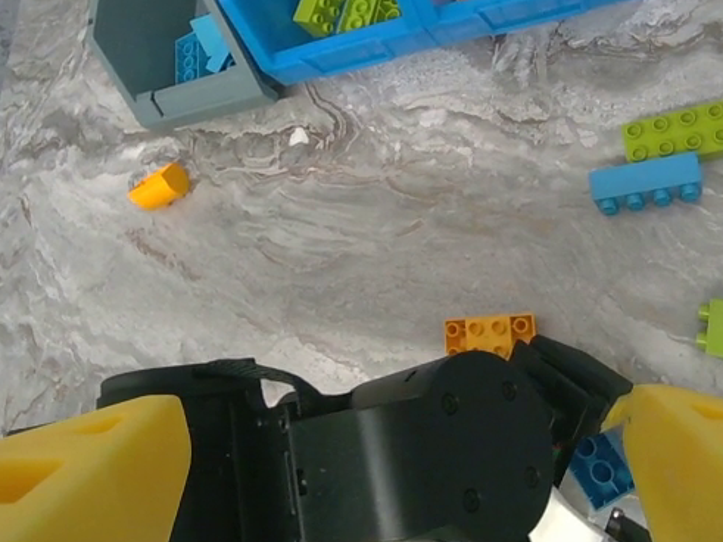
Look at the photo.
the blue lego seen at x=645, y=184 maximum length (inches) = 2.5
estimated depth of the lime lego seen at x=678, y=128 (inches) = 14.2
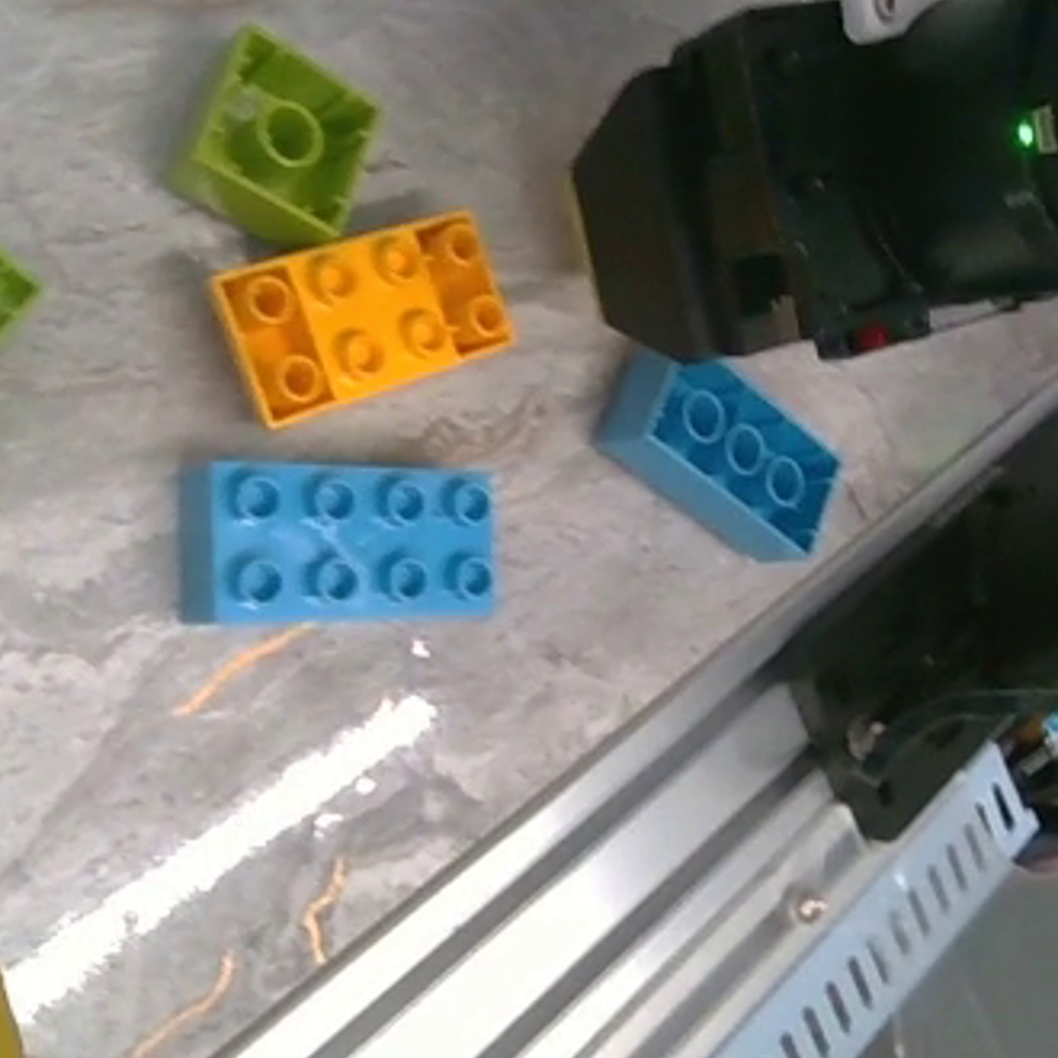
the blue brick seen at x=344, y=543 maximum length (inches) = 2.6
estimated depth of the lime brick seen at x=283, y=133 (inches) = 10.0
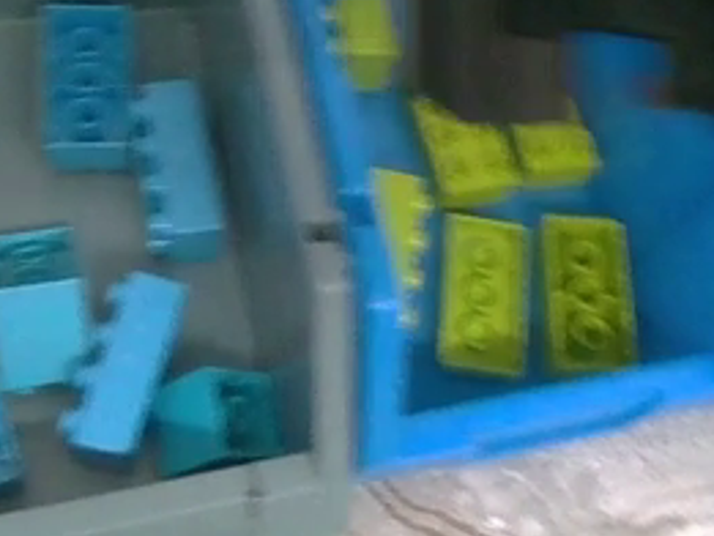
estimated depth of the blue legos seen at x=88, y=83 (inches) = 16.5
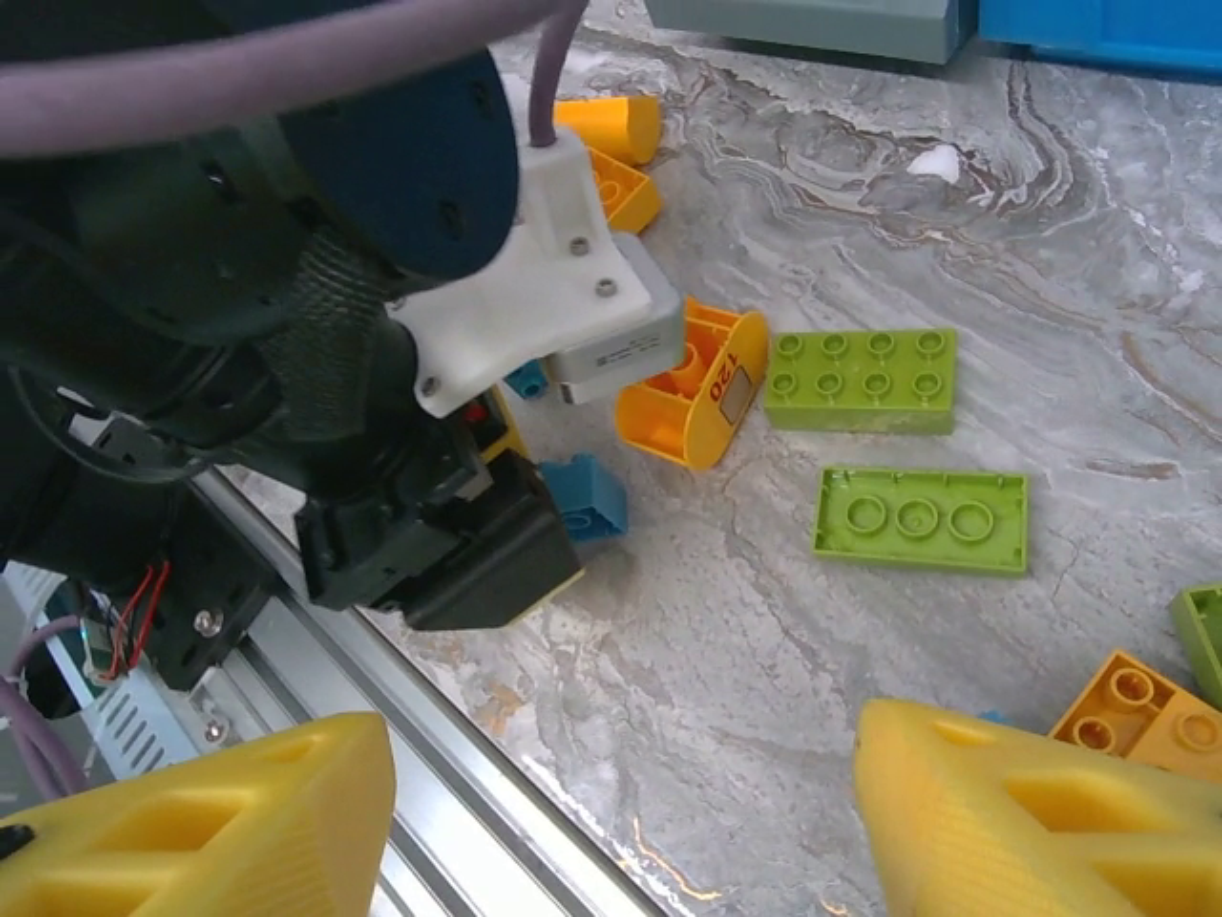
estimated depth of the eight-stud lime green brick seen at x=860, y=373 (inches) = 10.3
